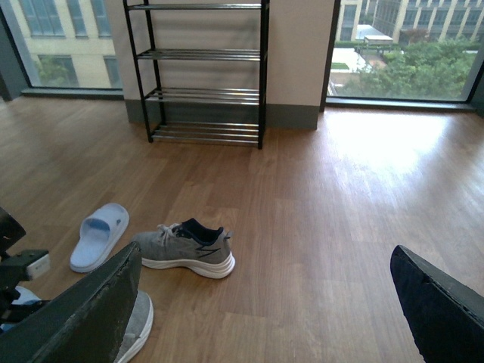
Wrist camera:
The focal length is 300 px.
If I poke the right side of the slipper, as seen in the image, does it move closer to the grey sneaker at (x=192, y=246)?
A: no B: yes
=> A
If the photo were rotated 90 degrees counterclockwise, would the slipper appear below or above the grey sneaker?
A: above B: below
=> B
